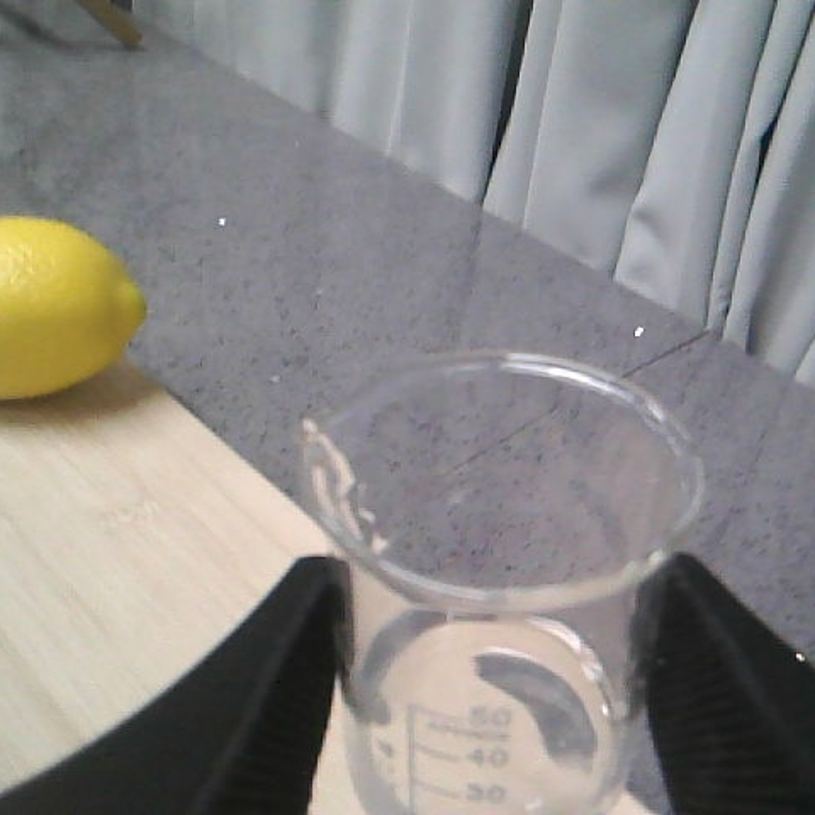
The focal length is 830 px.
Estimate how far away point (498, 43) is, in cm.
58.1
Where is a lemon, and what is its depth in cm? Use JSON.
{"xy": [50, 306], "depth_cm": 27.5}
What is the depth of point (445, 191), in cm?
63.4
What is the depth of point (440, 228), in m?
0.574
